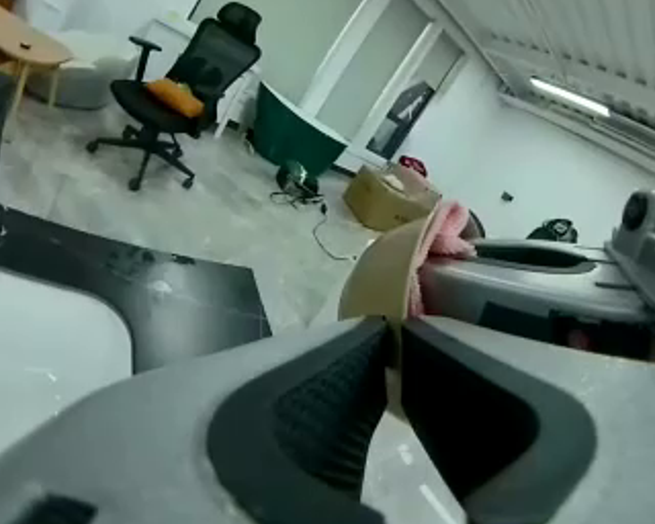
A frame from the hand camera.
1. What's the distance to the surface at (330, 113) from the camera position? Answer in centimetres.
353.6 centimetres
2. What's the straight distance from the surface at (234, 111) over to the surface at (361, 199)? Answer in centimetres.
164.6 centimetres
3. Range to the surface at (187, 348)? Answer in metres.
0.375 metres
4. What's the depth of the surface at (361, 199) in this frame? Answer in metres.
3.139 metres
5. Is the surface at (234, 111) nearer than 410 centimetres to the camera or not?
yep
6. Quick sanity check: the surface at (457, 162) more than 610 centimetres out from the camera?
nope
